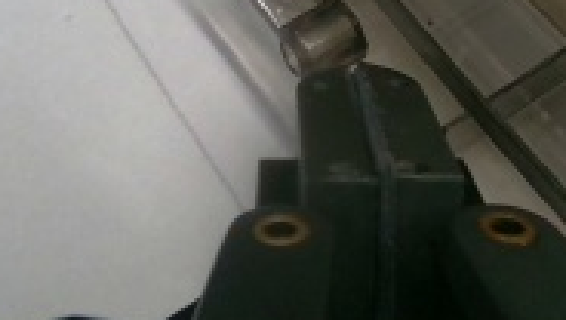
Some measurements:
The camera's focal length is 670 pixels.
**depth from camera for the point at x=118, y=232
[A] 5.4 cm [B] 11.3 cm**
B

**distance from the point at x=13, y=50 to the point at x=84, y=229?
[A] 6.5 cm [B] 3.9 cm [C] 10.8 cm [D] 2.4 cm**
B

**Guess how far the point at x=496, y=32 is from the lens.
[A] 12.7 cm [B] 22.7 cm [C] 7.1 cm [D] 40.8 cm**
A

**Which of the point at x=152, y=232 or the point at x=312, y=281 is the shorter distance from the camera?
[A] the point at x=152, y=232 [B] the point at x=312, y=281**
B

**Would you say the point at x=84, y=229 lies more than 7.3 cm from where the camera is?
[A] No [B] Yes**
B

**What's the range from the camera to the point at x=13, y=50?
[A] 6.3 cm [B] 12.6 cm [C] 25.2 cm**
B

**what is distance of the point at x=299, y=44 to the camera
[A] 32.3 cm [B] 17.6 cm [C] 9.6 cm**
C

